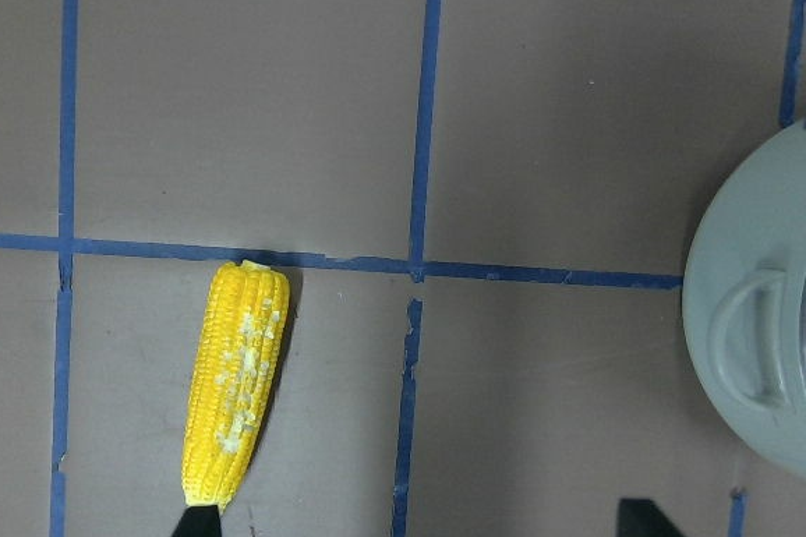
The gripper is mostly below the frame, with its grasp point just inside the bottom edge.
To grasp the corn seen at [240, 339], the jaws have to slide left.
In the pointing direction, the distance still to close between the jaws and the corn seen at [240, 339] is 0.238 meters.
